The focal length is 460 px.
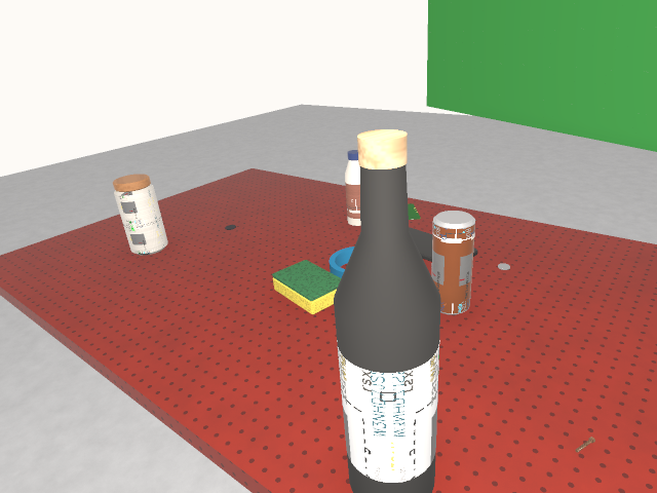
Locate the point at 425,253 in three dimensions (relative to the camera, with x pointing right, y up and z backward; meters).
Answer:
(0.163, -0.011, -0.761)

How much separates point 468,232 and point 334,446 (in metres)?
0.293

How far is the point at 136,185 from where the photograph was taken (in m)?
0.805

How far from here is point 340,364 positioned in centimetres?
33.7

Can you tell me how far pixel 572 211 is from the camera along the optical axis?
2.535 metres

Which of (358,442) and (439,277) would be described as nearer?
(358,442)

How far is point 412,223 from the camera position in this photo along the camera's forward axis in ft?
2.945

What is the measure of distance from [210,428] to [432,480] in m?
0.227

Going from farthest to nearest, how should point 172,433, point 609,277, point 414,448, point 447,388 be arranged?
point 172,433, point 609,277, point 447,388, point 414,448

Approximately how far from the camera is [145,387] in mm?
536

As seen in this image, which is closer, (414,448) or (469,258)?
(414,448)

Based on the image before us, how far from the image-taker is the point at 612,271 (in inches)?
26.60

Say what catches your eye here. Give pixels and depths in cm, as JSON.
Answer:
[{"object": "bottle", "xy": [388, 333], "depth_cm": 29.1}, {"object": "jar", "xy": [140, 214], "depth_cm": 82.3}, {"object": "sponge", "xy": [307, 286], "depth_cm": 65.6}, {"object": "can", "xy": [453, 259], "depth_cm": 57.0}]

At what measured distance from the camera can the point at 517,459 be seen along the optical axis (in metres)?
0.405

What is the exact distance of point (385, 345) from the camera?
0.296m

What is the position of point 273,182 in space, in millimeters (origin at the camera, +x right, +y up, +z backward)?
(-144, 168, -1207)

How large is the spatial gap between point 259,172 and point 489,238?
2.363ft

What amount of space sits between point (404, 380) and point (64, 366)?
5.620 ft
